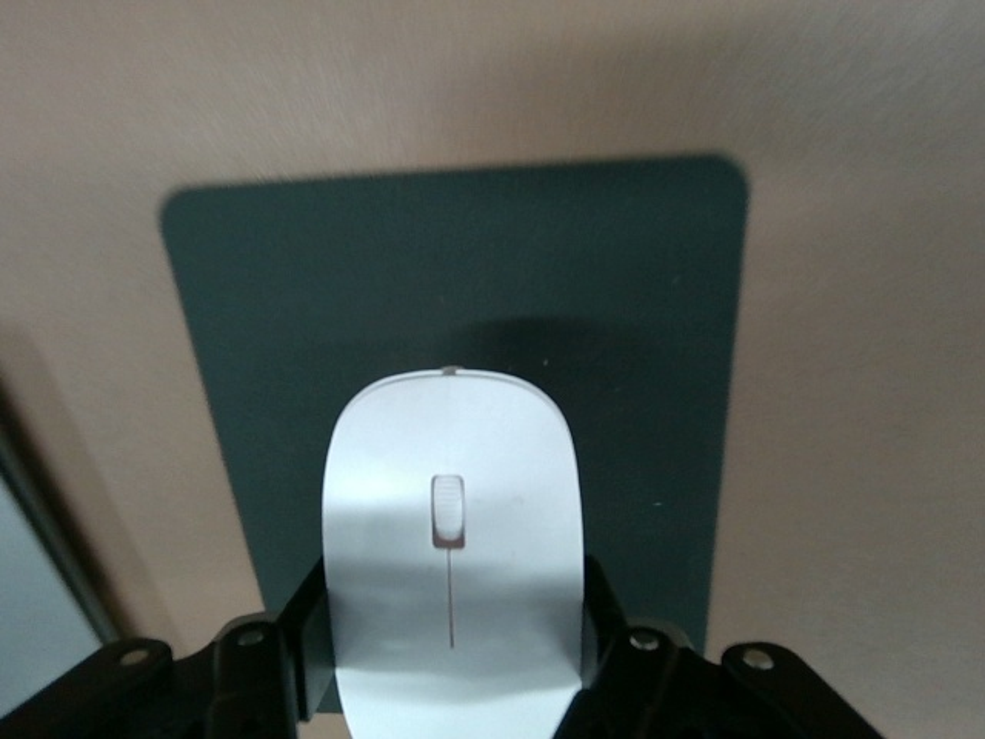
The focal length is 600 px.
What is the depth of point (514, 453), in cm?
12.5
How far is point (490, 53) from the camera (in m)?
0.148
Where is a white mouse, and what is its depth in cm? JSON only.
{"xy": [453, 501], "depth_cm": 12.5}
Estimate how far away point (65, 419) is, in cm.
19.6
